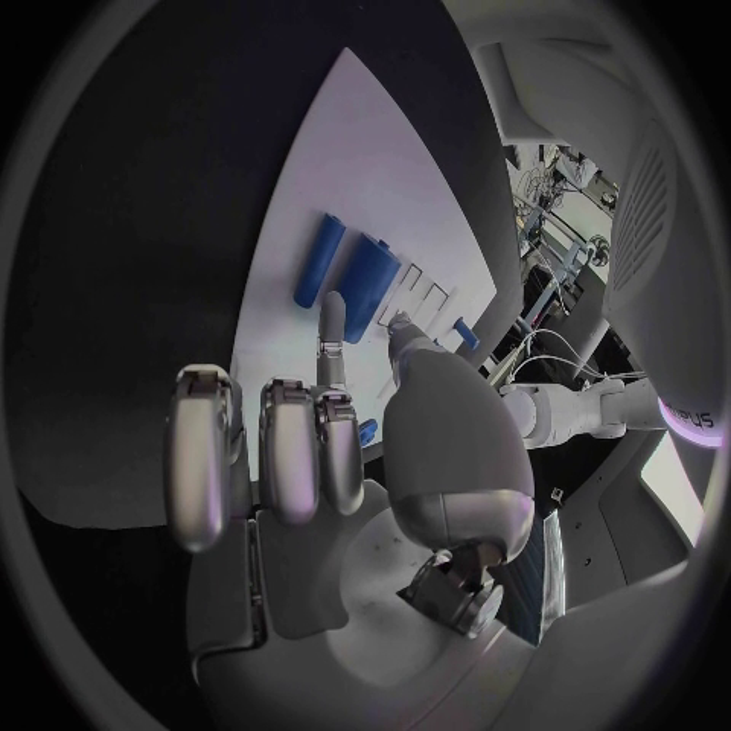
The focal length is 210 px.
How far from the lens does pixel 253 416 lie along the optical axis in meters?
0.178

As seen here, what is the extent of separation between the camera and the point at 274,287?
0.125 metres

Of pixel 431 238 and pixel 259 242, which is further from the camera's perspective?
pixel 431 238

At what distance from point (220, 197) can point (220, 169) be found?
1.2cm

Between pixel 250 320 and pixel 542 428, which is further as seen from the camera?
pixel 542 428

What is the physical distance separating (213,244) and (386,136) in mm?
116

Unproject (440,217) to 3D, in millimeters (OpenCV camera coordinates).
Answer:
(74, -109, 162)

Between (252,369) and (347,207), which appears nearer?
(347,207)

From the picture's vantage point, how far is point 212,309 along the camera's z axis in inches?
4.40

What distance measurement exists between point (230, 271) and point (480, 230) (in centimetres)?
26.1

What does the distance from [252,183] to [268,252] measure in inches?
1.34

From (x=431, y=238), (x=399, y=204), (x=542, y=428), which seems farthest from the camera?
(x=542, y=428)

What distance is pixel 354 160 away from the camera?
0.100 meters

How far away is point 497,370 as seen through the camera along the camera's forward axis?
1309 millimetres

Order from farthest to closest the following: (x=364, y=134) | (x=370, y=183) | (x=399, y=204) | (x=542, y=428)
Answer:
1. (x=542, y=428)
2. (x=399, y=204)
3. (x=370, y=183)
4. (x=364, y=134)

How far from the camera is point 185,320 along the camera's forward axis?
0.338 ft

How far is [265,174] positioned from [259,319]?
0.250 feet

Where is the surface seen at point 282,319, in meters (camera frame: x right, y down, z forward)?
(-0.058, -0.027, 0.143)

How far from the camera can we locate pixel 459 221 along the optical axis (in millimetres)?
177

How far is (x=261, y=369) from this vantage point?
15.6 cm

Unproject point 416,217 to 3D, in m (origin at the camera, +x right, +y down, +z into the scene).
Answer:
(0.046, -0.098, 0.149)

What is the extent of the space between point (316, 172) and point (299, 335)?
9.8cm

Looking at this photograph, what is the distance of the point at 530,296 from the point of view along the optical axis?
151.7 centimetres
